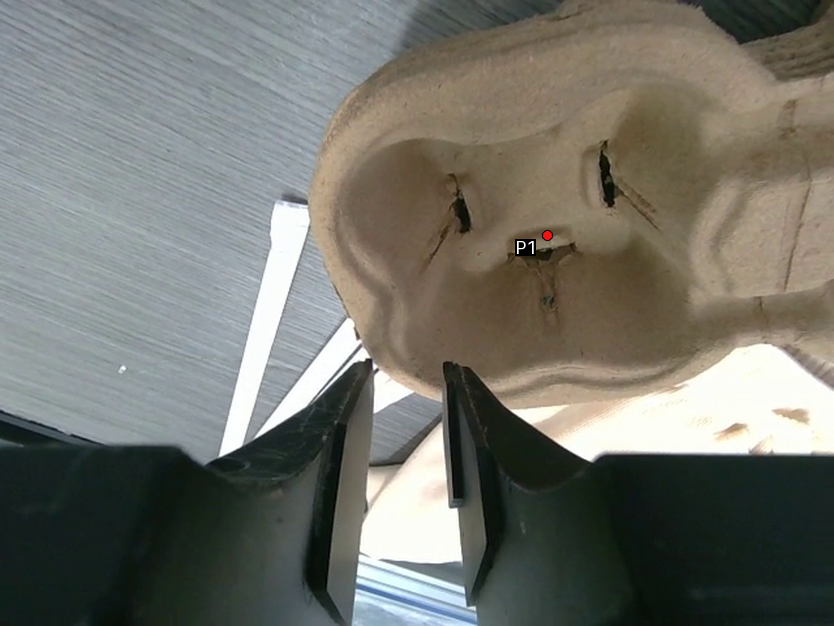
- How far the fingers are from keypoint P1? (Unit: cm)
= 6.2
